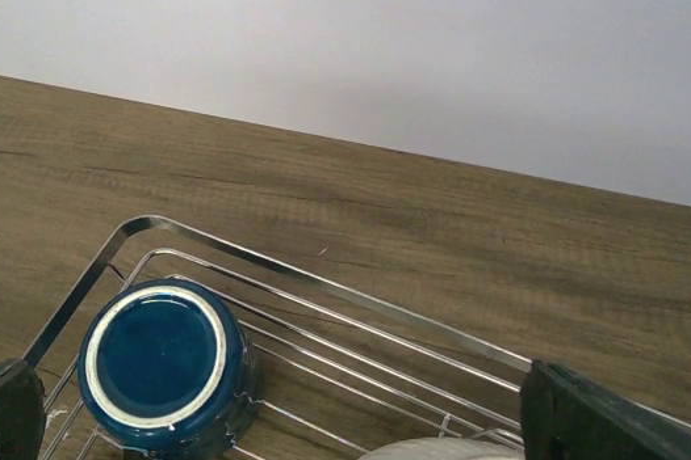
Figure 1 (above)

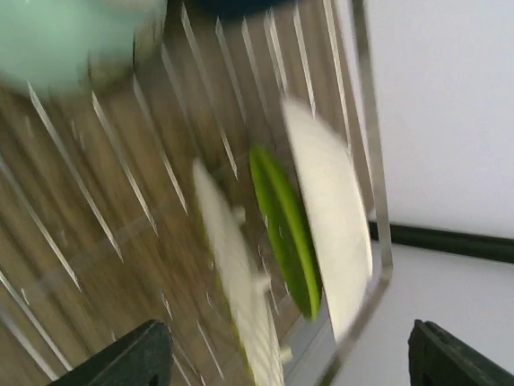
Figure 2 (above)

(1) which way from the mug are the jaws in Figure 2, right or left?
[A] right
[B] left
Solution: A
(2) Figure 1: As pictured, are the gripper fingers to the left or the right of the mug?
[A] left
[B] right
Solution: B
